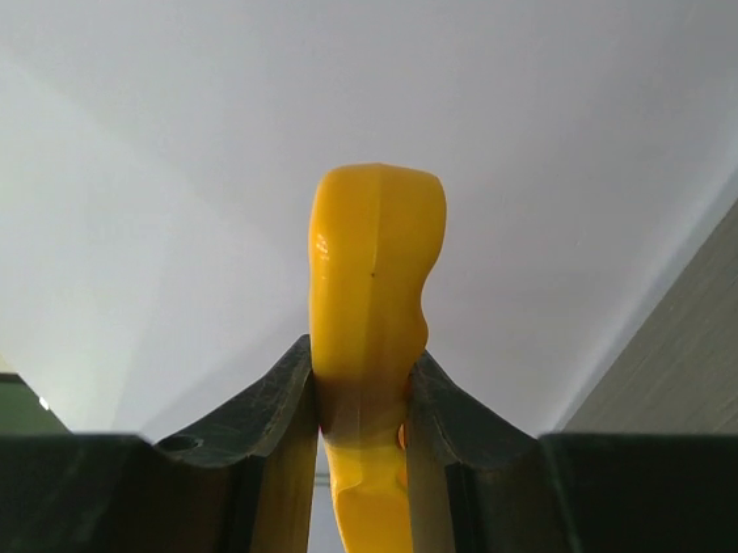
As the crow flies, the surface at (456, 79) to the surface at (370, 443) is 38.6 cm.
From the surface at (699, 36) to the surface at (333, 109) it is 29.9 cm.
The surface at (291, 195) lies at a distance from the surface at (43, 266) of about 37.0 cm.
